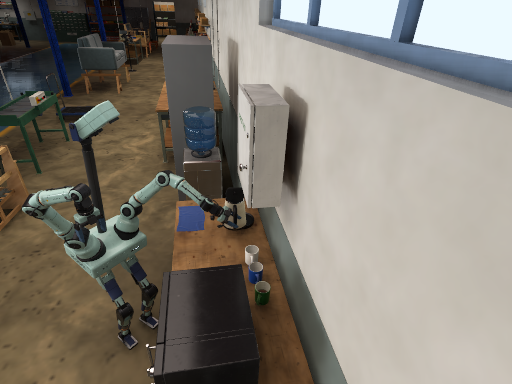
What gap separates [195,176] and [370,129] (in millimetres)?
2062

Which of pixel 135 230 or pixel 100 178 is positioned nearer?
pixel 135 230

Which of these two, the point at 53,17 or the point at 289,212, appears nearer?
the point at 289,212

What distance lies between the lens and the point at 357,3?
40.34 inches

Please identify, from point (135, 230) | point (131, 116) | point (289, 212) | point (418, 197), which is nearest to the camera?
point (418, 197)

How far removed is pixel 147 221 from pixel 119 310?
5.290ft

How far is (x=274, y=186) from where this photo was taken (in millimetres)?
1330

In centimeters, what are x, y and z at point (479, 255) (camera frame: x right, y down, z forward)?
(34.9, 9.9, 47.9)

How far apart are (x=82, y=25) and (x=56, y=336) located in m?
19.631

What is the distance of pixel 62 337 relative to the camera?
224.2cm

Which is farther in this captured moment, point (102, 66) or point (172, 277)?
point (102, 66)

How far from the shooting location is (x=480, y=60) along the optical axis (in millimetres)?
552

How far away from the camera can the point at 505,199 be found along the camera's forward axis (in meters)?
0.432

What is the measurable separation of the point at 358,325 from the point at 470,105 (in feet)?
2.176

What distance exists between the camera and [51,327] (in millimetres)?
2306

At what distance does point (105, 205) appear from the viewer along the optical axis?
3.694 metres

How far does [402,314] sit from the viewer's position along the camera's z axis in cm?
68.0

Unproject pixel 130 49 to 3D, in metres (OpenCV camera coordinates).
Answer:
(-4.905, -5.569, 11.968)

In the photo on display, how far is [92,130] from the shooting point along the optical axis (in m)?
1.442

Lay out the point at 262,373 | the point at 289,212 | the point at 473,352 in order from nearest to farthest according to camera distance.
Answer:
the point at 473,352 < the point at 262,373 < the point at 289,212

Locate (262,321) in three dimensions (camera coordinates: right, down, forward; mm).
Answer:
(32, 628, 1484)

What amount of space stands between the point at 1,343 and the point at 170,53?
2.640m

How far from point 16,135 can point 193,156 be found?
468.4cm
